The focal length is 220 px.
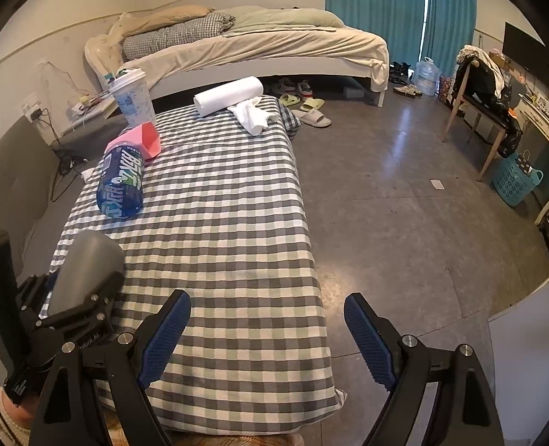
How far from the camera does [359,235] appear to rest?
0.83 meters

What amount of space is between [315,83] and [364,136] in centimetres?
82.5

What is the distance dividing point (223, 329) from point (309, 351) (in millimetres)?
77

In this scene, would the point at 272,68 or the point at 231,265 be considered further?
the point at 272,68

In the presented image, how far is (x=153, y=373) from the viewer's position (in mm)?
60

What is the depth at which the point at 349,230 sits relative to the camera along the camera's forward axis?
83.9 centimetres

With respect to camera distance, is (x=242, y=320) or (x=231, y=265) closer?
(x=242, y=320)

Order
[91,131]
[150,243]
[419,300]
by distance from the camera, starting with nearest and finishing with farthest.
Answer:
[150,243], [419,300], [91,131]

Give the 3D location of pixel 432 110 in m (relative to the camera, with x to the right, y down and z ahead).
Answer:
(1.561, -1.133, 1.592)

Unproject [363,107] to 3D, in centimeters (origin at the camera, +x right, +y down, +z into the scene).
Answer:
(69.0, -90.1, 147.5)

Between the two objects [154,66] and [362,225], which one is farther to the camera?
[154,66]

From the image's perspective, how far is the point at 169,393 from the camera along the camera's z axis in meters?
0.14

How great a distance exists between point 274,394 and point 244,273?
116mm

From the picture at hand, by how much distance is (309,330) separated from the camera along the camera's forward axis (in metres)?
0.17

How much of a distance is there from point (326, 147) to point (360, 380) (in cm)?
110.5

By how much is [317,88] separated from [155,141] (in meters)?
1.78

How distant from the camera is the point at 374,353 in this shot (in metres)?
0.07

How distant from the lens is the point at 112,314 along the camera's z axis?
183 millimetres

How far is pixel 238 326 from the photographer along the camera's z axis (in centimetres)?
17.9

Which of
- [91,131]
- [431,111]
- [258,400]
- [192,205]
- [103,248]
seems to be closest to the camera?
[258,400]

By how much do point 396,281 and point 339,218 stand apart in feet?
1.10

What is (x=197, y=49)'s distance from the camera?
110.2 centimetres

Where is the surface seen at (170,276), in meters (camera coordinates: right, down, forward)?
(-0.108, 0.055, 0.210)
